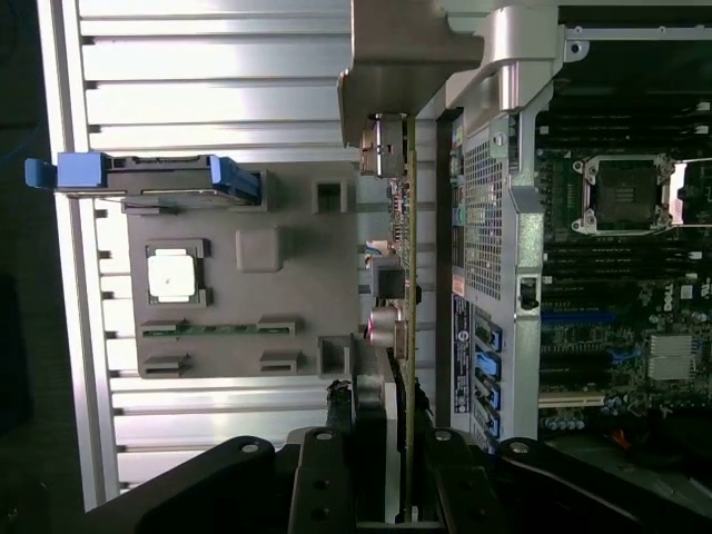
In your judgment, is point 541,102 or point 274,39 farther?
point 274,39

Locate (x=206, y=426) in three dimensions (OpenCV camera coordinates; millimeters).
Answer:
(-152, 158, 445)

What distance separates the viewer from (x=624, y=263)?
0.42m

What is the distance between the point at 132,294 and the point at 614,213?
1.537 ft

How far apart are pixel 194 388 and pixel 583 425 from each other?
38.9 centimetres

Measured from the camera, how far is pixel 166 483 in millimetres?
85

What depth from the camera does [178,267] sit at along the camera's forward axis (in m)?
0.41

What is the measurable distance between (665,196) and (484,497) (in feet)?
1.44

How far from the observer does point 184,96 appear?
41.2 centimetres

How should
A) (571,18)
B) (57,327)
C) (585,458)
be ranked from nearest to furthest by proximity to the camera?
(571,18) → (585,458) → (57,327)

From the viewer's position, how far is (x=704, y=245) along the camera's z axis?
421 mm

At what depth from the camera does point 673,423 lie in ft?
1.35

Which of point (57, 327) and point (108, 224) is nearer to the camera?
point (108, 224)

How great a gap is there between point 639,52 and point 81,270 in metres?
0.49

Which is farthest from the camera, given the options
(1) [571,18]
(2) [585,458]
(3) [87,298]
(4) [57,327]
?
(4) [57,327]

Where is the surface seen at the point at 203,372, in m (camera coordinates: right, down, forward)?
(-0.150, 0.099, 0.432)

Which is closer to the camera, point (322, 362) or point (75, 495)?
point (322, 362)

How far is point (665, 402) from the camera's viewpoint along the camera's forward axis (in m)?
0.44

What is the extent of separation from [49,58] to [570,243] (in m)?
0.52

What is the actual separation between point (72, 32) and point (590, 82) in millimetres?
467

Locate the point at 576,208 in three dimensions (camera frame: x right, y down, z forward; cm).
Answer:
(21.0, -6.0, 41.3)

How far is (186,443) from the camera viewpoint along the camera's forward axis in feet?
1.47

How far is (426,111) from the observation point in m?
0.42
